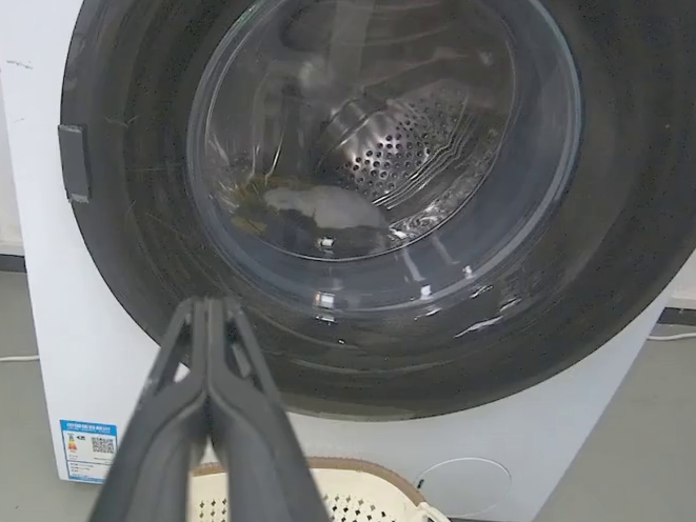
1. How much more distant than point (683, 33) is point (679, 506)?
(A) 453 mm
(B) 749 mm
A
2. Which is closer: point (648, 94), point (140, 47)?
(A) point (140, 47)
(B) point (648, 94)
A
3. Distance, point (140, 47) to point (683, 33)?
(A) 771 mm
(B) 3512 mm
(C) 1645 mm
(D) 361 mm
D
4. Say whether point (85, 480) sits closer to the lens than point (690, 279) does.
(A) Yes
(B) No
A
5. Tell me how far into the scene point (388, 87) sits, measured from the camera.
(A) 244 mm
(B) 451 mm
B
